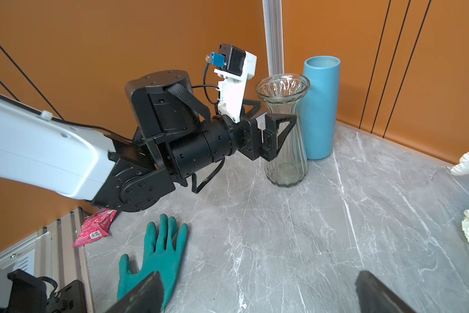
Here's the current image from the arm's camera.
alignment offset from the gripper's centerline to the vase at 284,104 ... 48 mm right, 27 mm up.
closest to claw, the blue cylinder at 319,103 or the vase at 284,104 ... The vase.
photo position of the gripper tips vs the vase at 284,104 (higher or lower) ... Lower.
